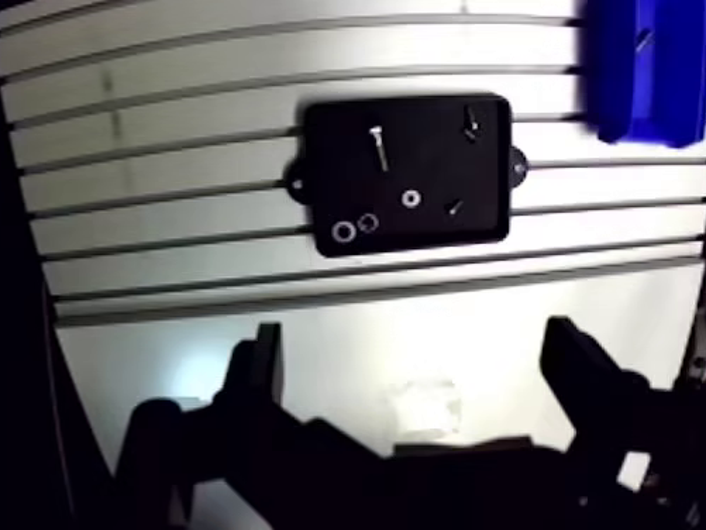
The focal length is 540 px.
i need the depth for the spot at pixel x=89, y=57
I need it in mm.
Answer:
Its depth is about 452 millimeters.
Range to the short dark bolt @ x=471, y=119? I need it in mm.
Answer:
I'd estimate 501 millimeters.
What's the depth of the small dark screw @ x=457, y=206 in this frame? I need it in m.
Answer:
Roughly 0.535 meters from the viewpoint.
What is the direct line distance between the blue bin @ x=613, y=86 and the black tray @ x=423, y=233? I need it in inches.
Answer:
approx 9.8 inches
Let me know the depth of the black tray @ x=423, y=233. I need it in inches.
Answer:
It's about 21.5 inches away.
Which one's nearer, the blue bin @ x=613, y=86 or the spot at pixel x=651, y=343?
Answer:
The blue bin @ x=613, y=86, I think.
